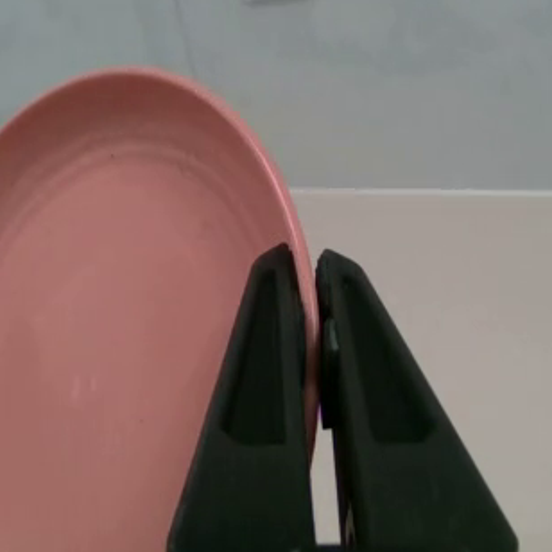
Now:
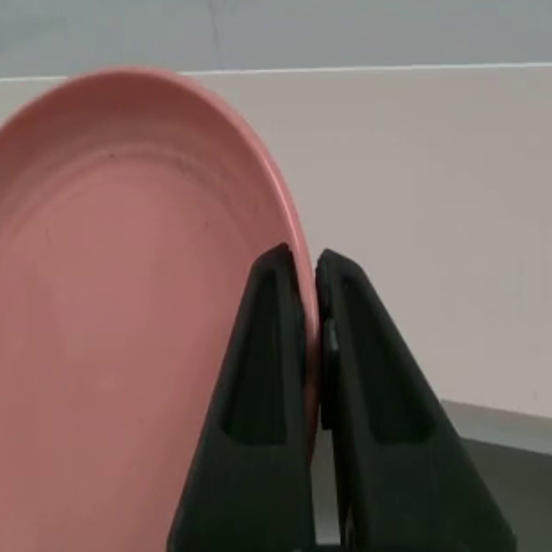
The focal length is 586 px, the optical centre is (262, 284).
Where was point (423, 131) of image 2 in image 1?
[411, 282]
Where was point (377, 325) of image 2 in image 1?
on the gripper
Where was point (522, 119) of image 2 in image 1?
[511, 269]
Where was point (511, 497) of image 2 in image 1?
out of view
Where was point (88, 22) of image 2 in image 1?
hidden
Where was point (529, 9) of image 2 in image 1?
[520, 143]
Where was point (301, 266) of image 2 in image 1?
on the gripper
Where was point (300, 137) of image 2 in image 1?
hidden
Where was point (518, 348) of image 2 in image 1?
out of view
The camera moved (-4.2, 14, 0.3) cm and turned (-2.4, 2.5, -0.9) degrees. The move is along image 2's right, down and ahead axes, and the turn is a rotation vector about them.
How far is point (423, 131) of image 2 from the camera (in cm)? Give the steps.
In image 1: (411, 282)
Lens distortion: small
Corrected for the turn = (411, 282) rotated by (2.4, -2.5, 0.9) degrees = (384, 260)
Disparity in y = 260 − 131 = 129 px
Pixels from centre = 260 − 284 = -24 px
Depth = (focal length × move down − pixels from centre × move ahead) / disparity = (586 × 14 − (-24) × 0.3) / 129 = (8204 − (-7.2)) / 129 = 8211.2 / 129 = 63.7 cm
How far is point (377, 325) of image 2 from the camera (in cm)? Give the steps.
In image 1: it moves with the camera, so can't triangulate
Depth by eye ≈ 9.8 cm
